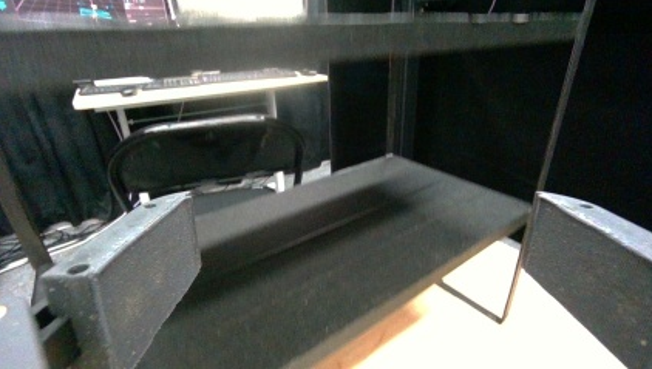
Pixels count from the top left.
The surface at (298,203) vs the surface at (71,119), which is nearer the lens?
The surface at (298,203)
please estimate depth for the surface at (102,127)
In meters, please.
Around 1.824 m
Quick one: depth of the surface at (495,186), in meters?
Around 1.113 m
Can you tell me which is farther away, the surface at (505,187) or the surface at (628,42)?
The surface at (505,187)
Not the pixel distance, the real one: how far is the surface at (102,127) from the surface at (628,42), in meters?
Around 2.189 m
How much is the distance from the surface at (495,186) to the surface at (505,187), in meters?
Around 0.038 m
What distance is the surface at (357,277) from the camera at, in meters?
Around 0.215 m
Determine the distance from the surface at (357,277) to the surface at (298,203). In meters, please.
Around 0.113 m
